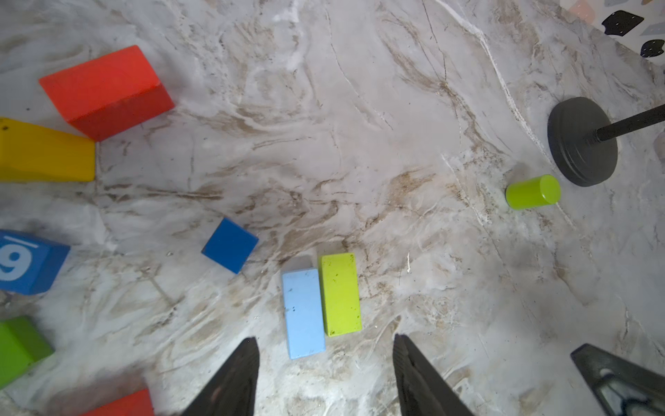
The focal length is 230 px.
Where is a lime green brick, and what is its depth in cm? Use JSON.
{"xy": [339, 293], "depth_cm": 19.3}
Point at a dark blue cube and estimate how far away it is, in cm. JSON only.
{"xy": [230, 244], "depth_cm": 17.4}
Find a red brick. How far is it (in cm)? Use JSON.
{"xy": [106, 90], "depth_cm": 15.3}
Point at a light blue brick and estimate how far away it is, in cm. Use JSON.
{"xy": [304, 313], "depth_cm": 18.3}
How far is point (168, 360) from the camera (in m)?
0.17
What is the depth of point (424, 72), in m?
0.27
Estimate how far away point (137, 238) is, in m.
0.17
